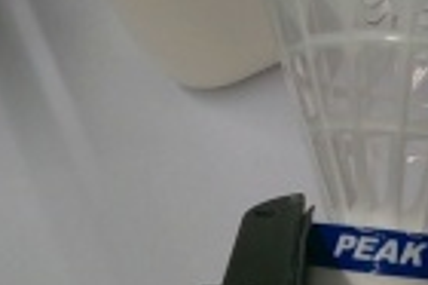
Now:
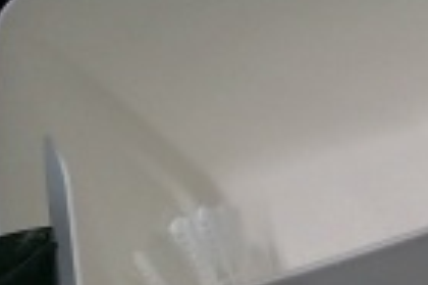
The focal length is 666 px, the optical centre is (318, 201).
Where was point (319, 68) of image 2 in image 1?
out of view
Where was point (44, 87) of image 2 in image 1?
out of view
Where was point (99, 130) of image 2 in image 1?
out of view
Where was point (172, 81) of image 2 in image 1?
out of view
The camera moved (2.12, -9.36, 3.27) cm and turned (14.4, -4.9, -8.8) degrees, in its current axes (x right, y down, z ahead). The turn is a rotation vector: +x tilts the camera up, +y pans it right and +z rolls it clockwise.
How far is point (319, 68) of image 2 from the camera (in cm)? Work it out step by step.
In image 1: out of view, so can't triangulate
Estimated depth: about 34.8 cm
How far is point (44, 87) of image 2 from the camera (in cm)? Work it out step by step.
In image 1: out of view, so can't triangulate
Estimated depth: about 26.9 cm
